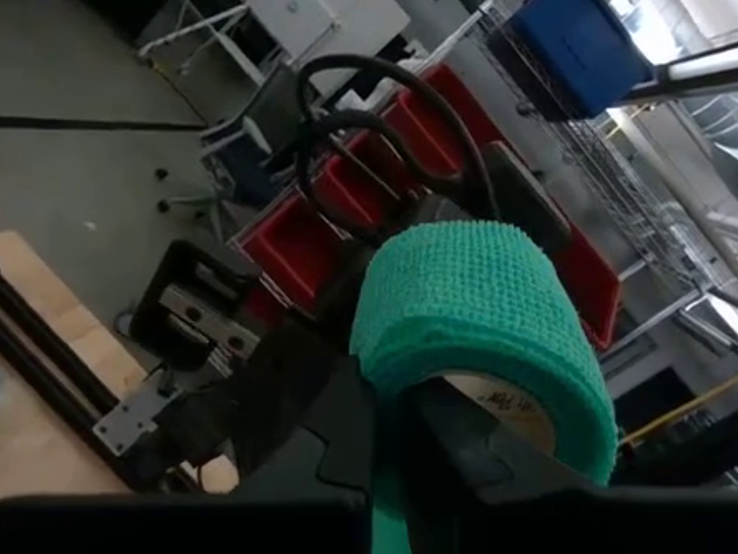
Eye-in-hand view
pixel [30, 15] depth estimate ... 327 cm.
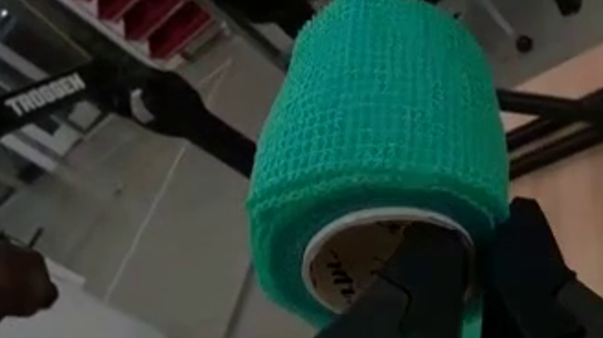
pixel [181, 280] depth estimate ... 344 cm.
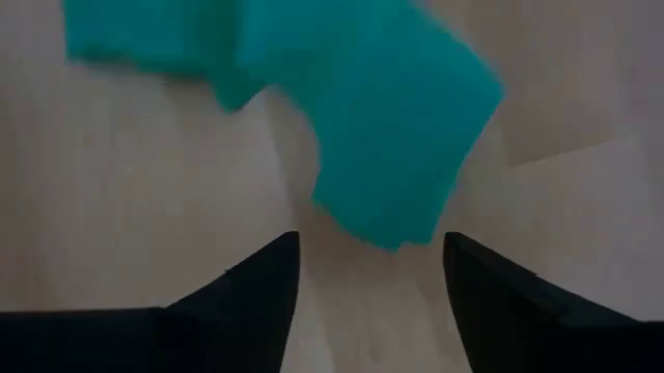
pixel [68, 280] depth estimate ... 15 cm.
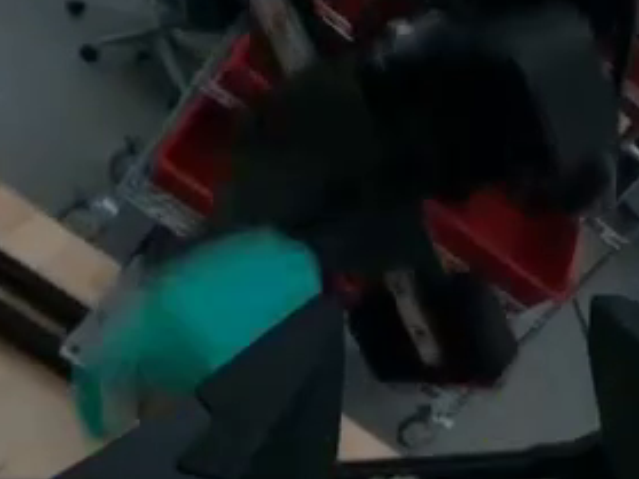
pixel [564, 79] depth estimate ... 23 cm.
